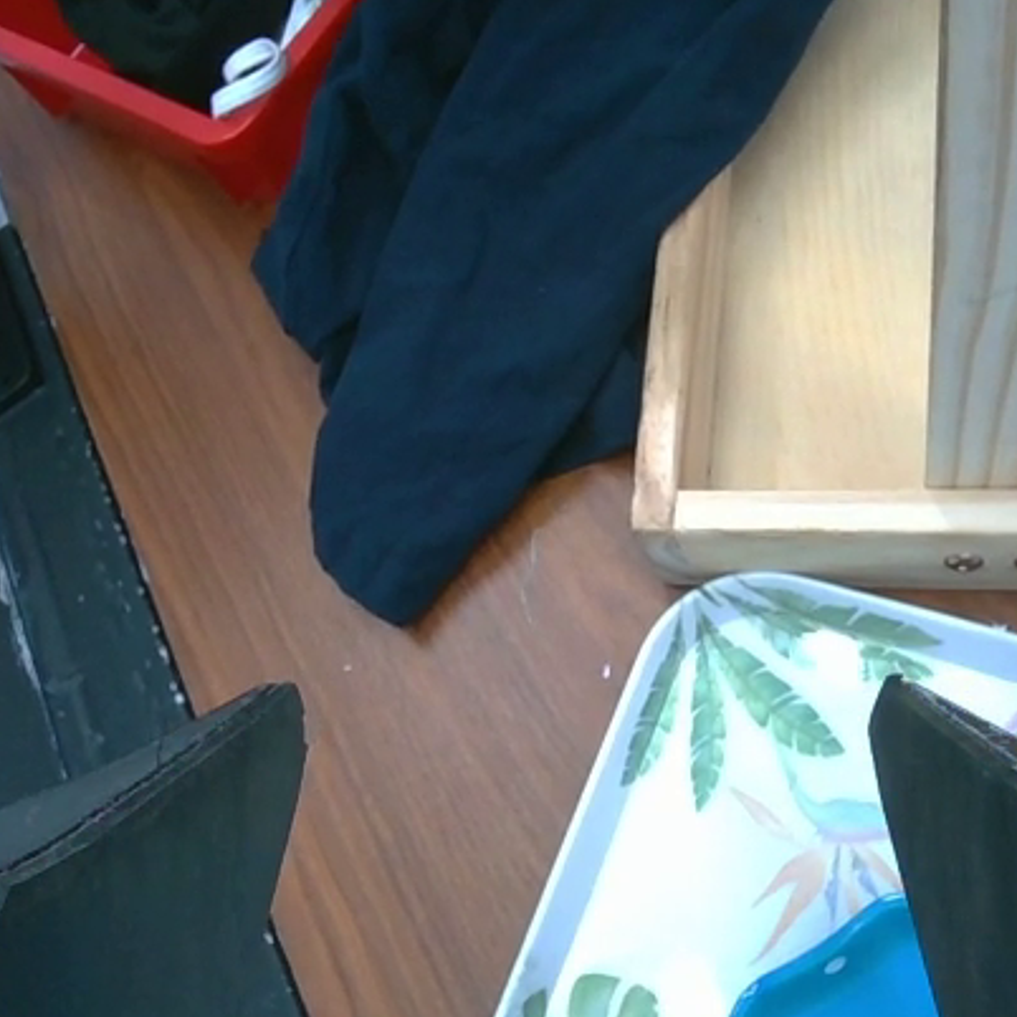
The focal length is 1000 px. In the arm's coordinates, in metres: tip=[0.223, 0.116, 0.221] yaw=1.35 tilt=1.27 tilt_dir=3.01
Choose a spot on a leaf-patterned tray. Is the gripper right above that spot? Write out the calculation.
Leaf-patterned tray: pixel (729, 836)
Spot straight below the gripper: (769, 858)
Offset right in the image: about -0.013 m
Offset up in the image: about 0.008 m
Image right, in the arm's axes = (cos(yaw), sin(yaw)) = (cos(1.35), sin(1.35)) = (0.219, 0.976)
Image up, in the arm's axes = (-sin(yaw), cos(yaw)) = (-0.976, 0.219)
Move = offset right * image right + offset up * image up = -0.013 * (0.219, 0.976) + 0.008 * (-0.976, 0.219) = (-0.011, -0.011) m
Goal = tip + move = (0.223, 0.116) + (-0.011, -0.011) = (0.212, 0.105) m
Distance to move = sqrt((-0.011)^2 + (-0.011)^2) = 0.016 m
Lined up (within 0.02 m)? 0.016 < 0.02, so yes
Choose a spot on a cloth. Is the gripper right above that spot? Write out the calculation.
Cloth: pixel (519, 120)
Spot straight below the gripper: (769, 858)
Offset right in the image: about -0.080 m
Offset up in the image: about 0.301 m
Image right, in the arm's axes = (cos(yaw), sin(yaw)) = (cos(1.35), sin(1.35)) = (0.219, 0.976)
Image up, in the arm's axes = (-sin(yaw), cos(yaw)) = (-0.976, 0.219)
Move = offset right * image right + offset up * image up = -0.080 * (0.219, 0.976) + 0.301 * (-0.976, 0.219) = (-0.311, -0.012) m
Goal = tip + move = (0.223, 0.116) + (-0.311, -0.012) = (-0.088, 0.104) m
Distance to move = sqrt((-0.311)^2 + (-0.012)^2) = 0.311 m
Lined up (within 0.02 m)? 0.311 >= 0.02, so no
